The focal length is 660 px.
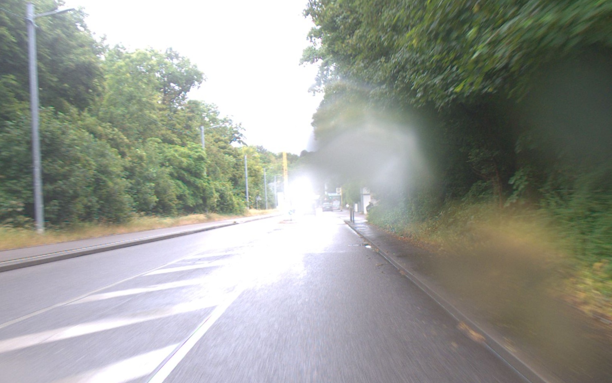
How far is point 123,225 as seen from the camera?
35627 millimetres

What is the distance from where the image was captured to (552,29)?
734 centimetres

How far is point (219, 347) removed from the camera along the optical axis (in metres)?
7.14

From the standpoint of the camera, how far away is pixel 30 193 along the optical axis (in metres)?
25.7

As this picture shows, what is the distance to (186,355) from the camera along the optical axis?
665 centimetres

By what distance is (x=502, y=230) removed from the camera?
17.3m

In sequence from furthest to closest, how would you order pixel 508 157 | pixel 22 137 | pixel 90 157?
pixel 90 157 → pixel 22 137 → pixel 508 157

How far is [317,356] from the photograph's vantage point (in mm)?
6756

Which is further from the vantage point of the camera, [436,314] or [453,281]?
[453,281]

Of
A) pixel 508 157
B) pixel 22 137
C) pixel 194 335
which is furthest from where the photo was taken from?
pixel 22 137

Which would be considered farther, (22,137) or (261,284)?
(22,137)

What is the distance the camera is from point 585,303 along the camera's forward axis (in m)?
8.48

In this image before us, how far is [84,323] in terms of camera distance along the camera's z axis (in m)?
8.36

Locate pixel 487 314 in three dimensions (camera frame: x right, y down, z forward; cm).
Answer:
(238, 154, 867)

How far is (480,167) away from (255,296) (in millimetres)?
9798

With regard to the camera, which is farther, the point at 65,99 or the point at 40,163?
the point at 65,99

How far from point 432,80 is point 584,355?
28.4 feet

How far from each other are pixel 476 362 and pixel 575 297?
3069 millimetres

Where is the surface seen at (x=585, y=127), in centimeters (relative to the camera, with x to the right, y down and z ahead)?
(586, -127, 1393)

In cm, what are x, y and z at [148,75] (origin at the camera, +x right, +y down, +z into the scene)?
(-1127, -791, 4686)

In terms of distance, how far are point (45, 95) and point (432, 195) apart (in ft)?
62.5

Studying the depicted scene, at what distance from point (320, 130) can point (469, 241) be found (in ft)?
117

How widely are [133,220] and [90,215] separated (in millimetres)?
7123
